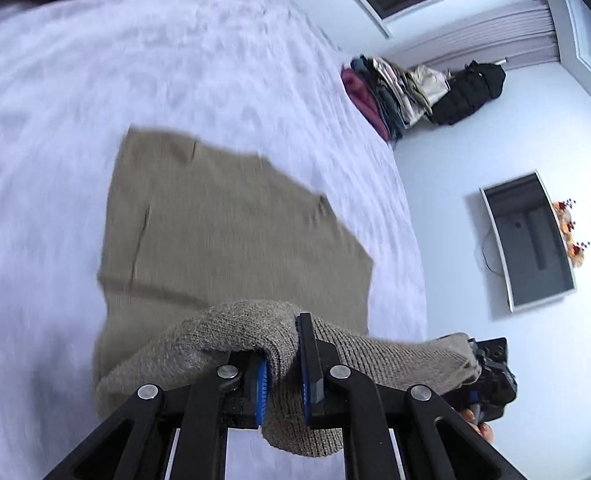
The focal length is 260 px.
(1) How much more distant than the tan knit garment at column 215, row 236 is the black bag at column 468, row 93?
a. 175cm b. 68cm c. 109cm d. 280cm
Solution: c
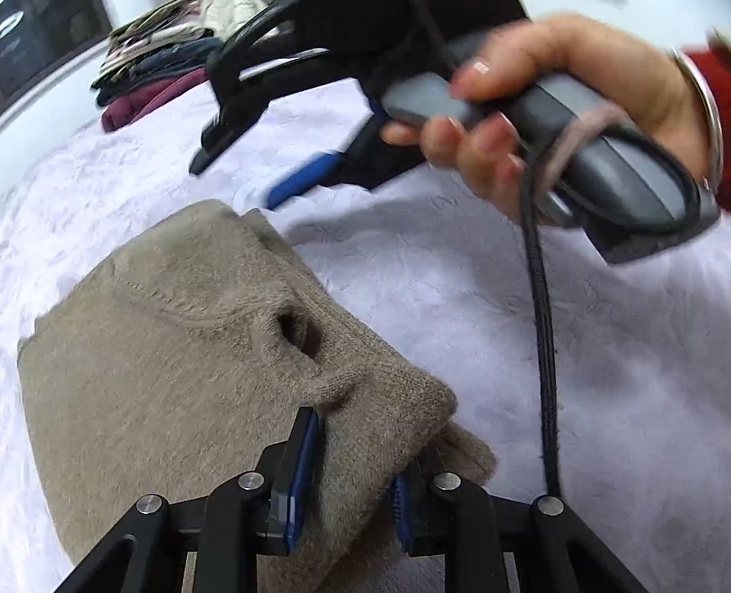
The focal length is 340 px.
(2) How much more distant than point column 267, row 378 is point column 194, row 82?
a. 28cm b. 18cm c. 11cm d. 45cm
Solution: d
